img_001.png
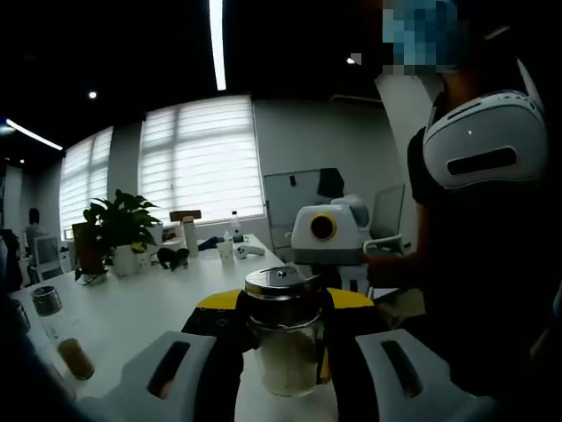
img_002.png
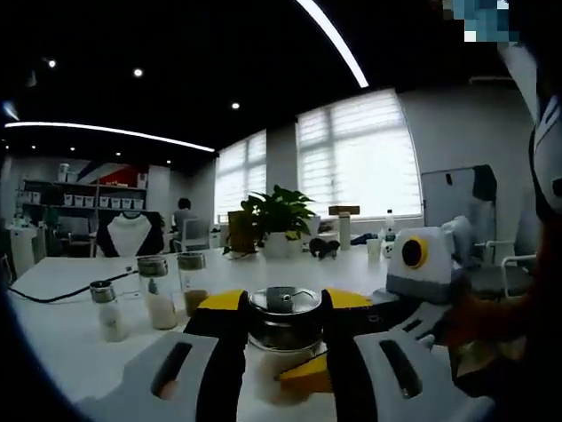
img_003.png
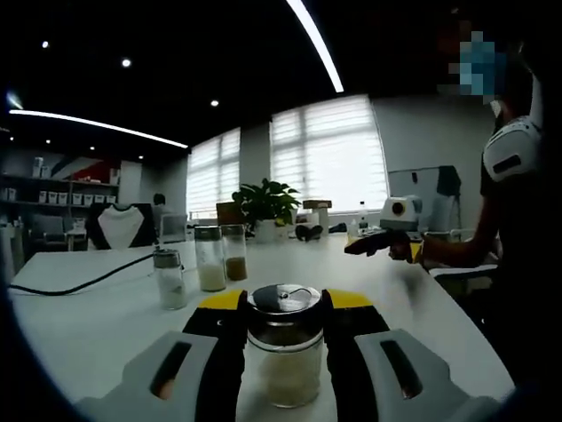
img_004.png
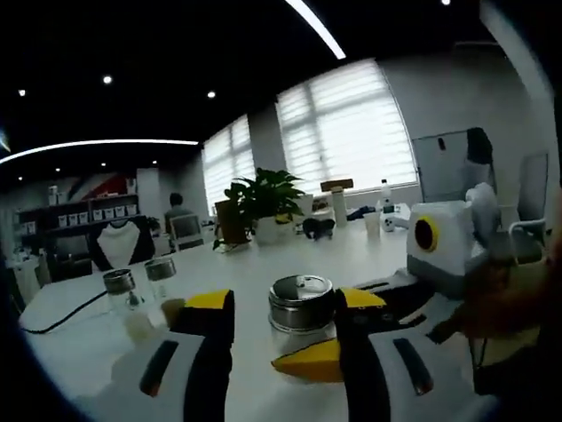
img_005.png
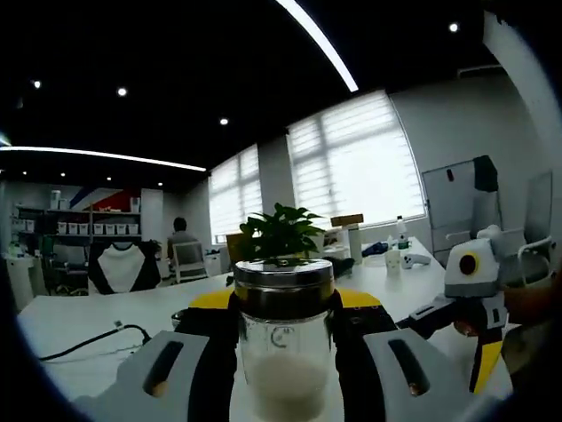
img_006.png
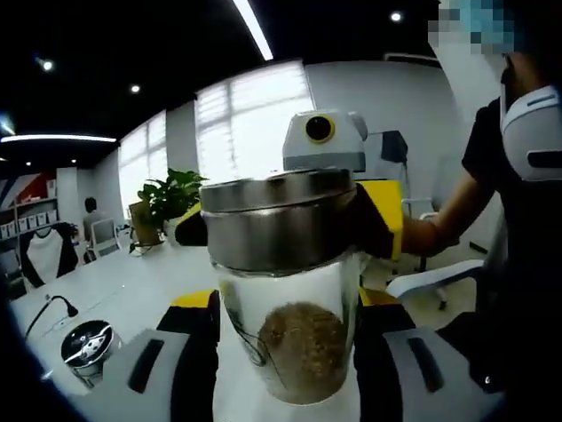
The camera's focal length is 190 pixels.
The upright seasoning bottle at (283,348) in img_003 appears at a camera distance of 0.3ft.
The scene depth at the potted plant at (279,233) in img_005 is 2.7ft.
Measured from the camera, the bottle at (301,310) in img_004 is 0.3ft away.
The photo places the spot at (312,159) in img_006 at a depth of 0.5ft.
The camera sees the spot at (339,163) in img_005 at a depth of 7.7ft.
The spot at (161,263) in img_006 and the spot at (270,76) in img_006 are 8.4ft apart.
